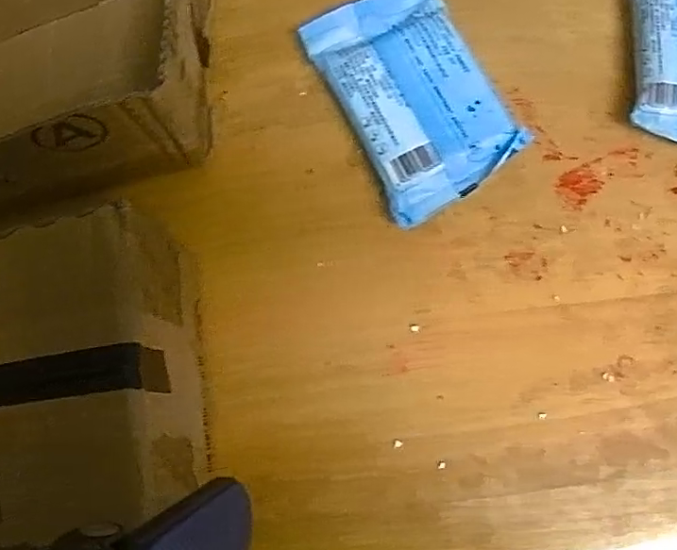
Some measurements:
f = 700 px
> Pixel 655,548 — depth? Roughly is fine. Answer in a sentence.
The z-distance from the camera to pixel 655,548 is 28 centimetres.
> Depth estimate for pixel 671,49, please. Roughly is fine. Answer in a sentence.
From the lens, pixel 671,49 is about 32 centimetres away.
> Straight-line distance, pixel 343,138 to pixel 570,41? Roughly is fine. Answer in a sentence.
The segment joining pixel 343,138 and pixel 570,41 has a length of 14 centimetres.
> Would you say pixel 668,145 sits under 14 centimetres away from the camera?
no
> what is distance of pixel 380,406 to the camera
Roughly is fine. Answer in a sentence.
From where the picture was taken, pixel 380,406 is about 32 centimetres away.
